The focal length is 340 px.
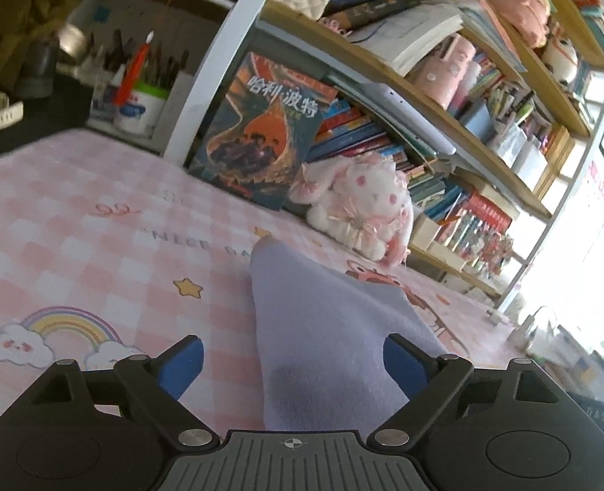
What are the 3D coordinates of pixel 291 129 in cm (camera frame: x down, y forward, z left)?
(-19.2, 53.1, 1.7)

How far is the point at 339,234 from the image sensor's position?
0.59 m

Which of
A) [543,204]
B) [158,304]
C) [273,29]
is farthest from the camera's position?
[543,204]

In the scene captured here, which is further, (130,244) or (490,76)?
(490,76)

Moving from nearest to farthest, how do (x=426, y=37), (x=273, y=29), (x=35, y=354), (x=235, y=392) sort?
(x=35, y=354), (x=235, y=392), (x=426, y=37), (x=273, y=29)

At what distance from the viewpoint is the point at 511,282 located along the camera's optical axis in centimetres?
86.4

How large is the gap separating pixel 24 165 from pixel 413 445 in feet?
1.38

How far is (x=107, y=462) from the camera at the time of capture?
45mm

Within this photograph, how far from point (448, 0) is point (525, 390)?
761mm

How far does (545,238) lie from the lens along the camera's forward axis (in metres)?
0.80

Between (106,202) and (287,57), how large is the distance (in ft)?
1.80

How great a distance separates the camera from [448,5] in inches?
20.35

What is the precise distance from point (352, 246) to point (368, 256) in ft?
0.13

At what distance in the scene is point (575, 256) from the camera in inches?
52.15

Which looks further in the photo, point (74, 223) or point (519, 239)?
point (519, 239)

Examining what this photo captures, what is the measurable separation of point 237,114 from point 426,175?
47.3 centimetres

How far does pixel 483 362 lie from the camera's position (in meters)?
0.45

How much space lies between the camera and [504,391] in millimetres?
69

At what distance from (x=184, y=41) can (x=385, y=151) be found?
1.790 ft

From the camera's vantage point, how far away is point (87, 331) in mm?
169

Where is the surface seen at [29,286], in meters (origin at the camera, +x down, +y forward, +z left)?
(0.025, 0.165, 0.179)

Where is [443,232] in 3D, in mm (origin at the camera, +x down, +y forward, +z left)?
(-36, 797, -357)

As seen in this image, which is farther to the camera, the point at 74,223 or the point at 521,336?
the point at 521,336
